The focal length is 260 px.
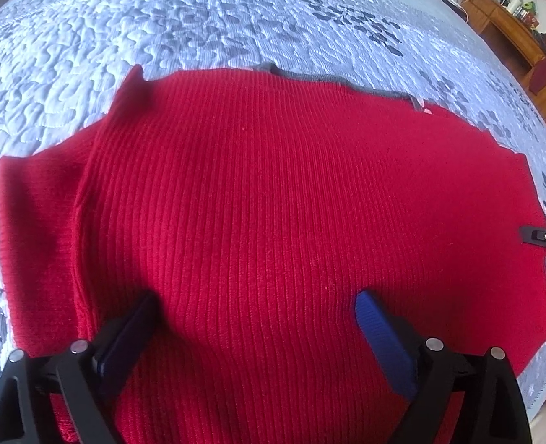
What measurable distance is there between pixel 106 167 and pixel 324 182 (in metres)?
0.107

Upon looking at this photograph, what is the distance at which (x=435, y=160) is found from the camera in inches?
6.45

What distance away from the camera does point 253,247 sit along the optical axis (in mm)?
105

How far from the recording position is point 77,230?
8.7cm

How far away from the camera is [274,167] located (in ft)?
0.409

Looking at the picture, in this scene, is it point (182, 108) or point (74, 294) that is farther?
point (182, 108)

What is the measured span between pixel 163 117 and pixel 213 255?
0.089 m

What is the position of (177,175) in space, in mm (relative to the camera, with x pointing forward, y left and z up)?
(108, 42, 21)

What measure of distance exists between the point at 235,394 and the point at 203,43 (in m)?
0.265

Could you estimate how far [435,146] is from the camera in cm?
17.4

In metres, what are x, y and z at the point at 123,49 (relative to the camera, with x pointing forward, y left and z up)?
(0.167, 0.134, 0.159)

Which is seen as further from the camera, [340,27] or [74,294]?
[340,27]

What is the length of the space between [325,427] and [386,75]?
12.58 inches

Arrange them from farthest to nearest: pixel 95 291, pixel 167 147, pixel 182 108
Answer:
1. pixel 182 108
2. pixel 167 147
3. pixel 95 291

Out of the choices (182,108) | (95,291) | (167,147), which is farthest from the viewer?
(182,108)

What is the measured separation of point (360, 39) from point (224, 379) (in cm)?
38.2

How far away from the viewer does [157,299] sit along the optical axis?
0.094 m

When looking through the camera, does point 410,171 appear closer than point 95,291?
No

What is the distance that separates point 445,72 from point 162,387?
488 mm

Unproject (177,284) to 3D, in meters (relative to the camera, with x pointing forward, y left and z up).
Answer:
(0.095, 0.038, -0.025)

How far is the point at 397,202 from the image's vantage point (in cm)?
13.4

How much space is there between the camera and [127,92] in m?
0.126

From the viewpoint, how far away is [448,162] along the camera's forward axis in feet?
0.548
